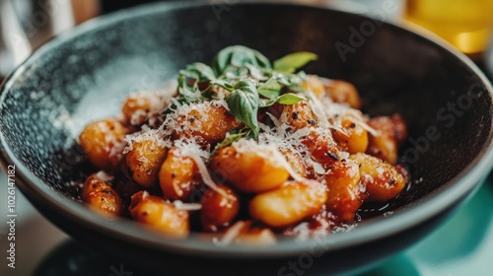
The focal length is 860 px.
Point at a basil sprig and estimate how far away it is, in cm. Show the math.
Pixel: (245, 83)
Edges: (179, 85), (306, 79)
Size in the image = sqrt((306 - 179)^2 + (85 - 79)^2) = 127 px
Physical size ≈ 5.5 cm
Distance = focal length * physical size / size in the image = 860 * 5.5 / 127 = 37.2 cm
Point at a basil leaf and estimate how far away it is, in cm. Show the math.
Pixel: (238, 59)
Edges: (212, 62), (265, 57)
Size in the image = sqrt((265 - 212)^2 + (62 - 57)^2) = 53 px
Physical size ≈ 2.5 cm
Distance = focal length * physical size / size in the image = 860 * 2.5 / 53 = 40.6 cm
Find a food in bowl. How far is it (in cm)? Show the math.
Pixel: (245, 152)
Edges: (88, 158), (404, 140)
Size in the image = sqrt((404 - 88)^2 + (158 - 140)^2) = 317 px
Physical size ≈ 12.8 cm
Distance = focal length * physical size / size in the image = 860 * 12.8 / 317 = 34.7 cm
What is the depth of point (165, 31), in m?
0.46
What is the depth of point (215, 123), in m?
0.34
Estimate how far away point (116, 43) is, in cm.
44.8
